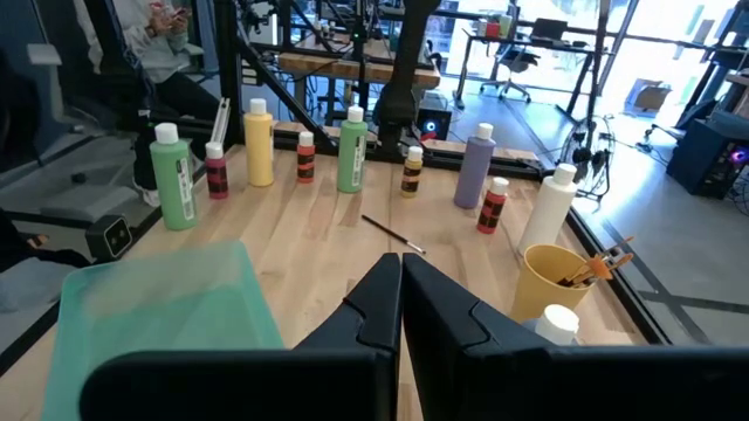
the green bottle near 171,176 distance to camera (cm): 54.9
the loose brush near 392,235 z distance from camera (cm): 64.3
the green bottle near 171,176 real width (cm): 5.2
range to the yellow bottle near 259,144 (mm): 688
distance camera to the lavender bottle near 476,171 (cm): 70.5
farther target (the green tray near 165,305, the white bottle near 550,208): white bottle
